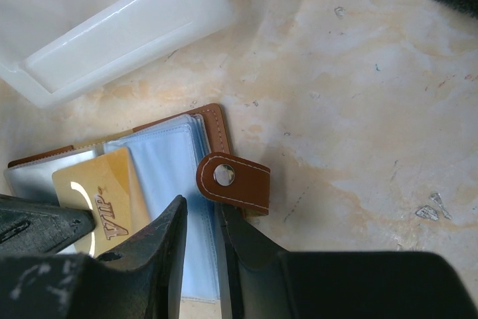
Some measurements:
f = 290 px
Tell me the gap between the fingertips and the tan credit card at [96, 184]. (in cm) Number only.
6.9

